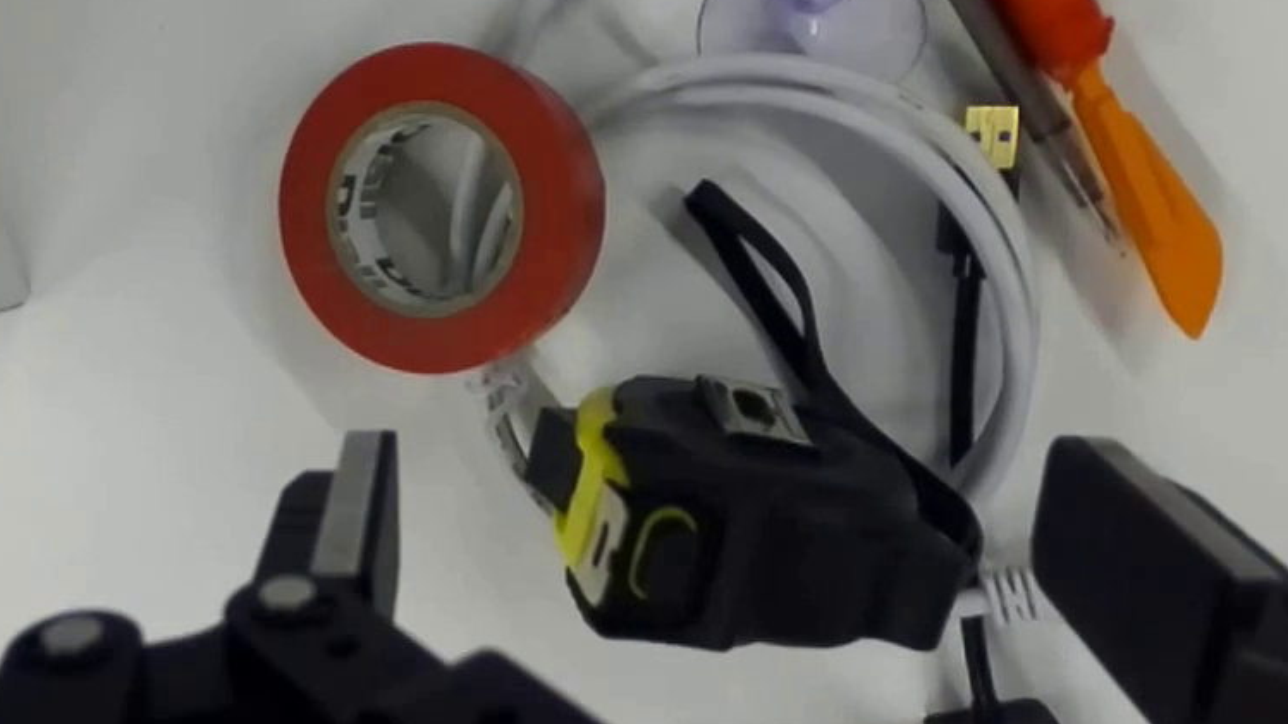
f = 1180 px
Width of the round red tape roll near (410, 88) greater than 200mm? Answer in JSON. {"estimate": false}
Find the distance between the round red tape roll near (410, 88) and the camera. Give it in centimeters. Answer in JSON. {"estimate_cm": 23.2}
